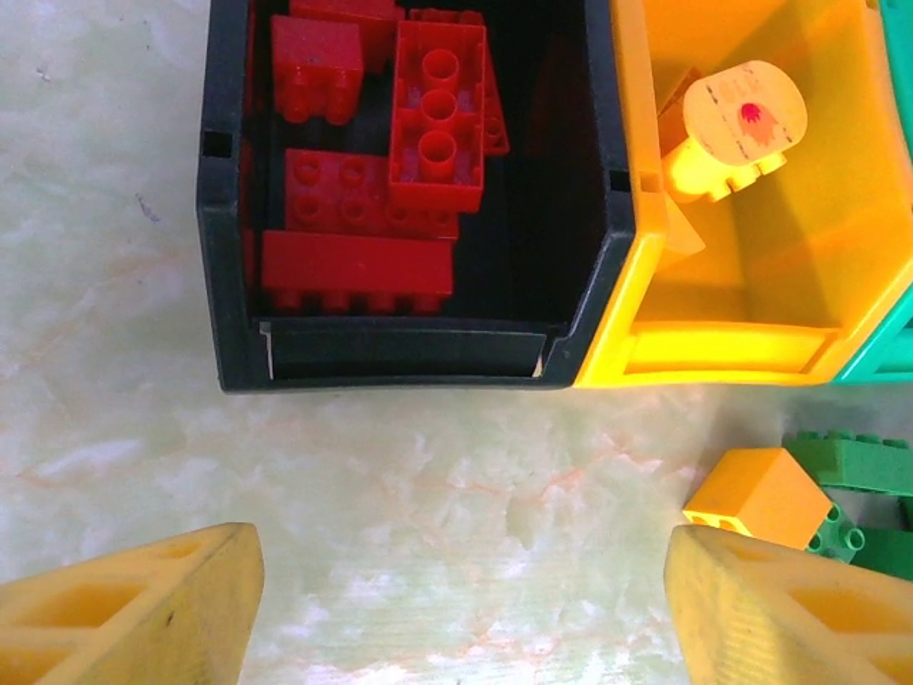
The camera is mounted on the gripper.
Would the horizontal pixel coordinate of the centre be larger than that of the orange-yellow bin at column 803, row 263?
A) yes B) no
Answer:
B
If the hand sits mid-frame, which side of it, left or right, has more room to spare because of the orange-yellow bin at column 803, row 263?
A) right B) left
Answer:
B
